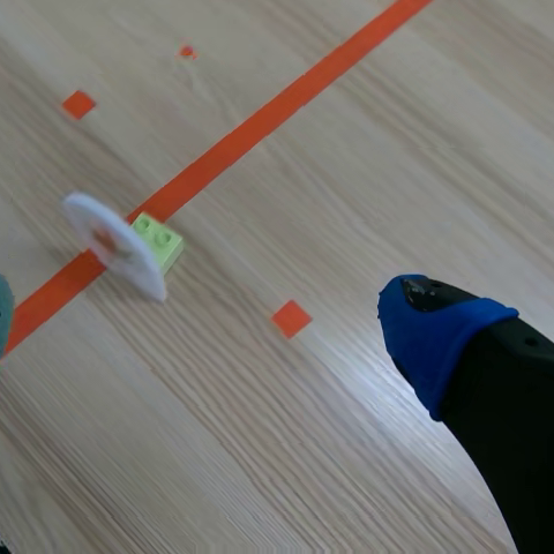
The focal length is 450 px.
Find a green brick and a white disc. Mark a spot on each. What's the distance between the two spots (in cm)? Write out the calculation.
Green brick: at (164, 241), depth ≈ 28.1 cm
White disc: at (128, 254), depth ≈ 26.1 cm
Difference in the image plane ≈ 2.0 cm
Depth difference = 28.1 − 26.1 = 2.0 cm
Total distance = √(difference in the image plane² + depth difference²) = √(2.0² + 2.0²) = 2.8 cm
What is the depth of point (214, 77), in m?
0.340
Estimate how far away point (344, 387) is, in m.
0.281
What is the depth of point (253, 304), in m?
0.293
